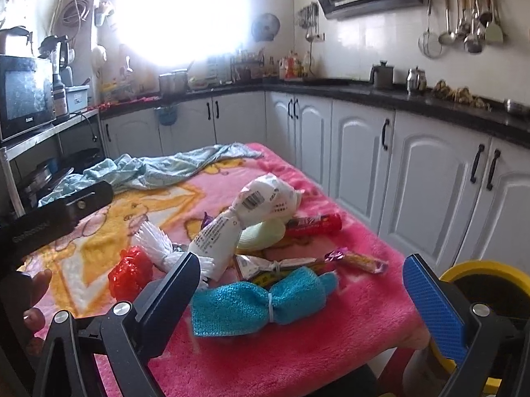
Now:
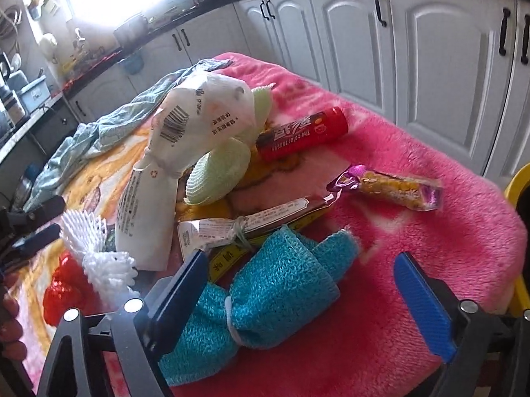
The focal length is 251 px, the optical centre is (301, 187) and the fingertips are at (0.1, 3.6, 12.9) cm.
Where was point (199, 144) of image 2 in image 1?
[263, 216]
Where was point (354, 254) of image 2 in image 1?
[336, 284]
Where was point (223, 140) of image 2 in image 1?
[273, 217]
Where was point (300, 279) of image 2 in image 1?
[311, 286]
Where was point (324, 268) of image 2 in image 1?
[323, 285]
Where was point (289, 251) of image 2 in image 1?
[307, 275]
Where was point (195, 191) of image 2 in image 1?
[248, 240]
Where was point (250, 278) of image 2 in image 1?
[283, 285]
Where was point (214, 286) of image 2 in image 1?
[261, 288]
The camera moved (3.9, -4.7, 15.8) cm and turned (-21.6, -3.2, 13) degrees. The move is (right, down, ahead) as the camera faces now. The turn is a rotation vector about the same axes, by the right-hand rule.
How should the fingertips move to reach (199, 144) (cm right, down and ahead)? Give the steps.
Match in image 1: (263, 216)
Lens distortion: too large to triangulate
Estimated depth ≈ 17.6 cm
Right of the camera ≈ -7.7 cm
Down from the camera ≈ -3.2 cm
From the fingertips = (right, down, depth) - fingertips = (-7.7, -3.2, 17.6) - (0.1, 3.6, 12.9) = (-7.8, -6.8, 4.7) cm
Between the fingers? no
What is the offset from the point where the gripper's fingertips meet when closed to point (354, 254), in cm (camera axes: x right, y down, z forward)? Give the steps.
Match in image 1: (336, 284)
Lens distortion: too large to triangulate
Estimated depth ≈ 14.3 cm
Right of the camera ≈ 3.1 cm
Down from the camera ≈ 4.0 cm
From the fingertips = (right, down, depth) - fingertips = (3.1, 4.0, 14.3) - (0.1, 3.6, 12.9) = (3.0, 0.4, 1.4) cm
Between the fingers? maybe
